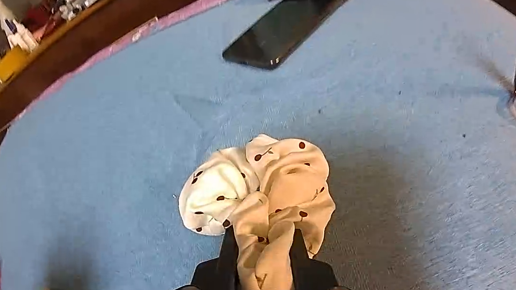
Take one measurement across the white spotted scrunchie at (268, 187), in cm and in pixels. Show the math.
True span ~ 6.5 cm
Opposite edges: (187, 179), (318, 251)
Span in the image = sqrt((318 - 187)**2 + (251 - 179)**2) = 149 px
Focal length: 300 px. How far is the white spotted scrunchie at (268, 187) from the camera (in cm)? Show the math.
Depth = focal length * true span / span in the image = 300 * 6.5 / 149 = 13.1 cm
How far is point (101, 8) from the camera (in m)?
0.522
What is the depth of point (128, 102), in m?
0.317
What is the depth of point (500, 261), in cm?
10.7
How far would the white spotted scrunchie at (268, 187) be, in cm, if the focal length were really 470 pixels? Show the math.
Depth = focal length * true span / span in the image = 470 * 6.5 / 149 = 20.5 cm
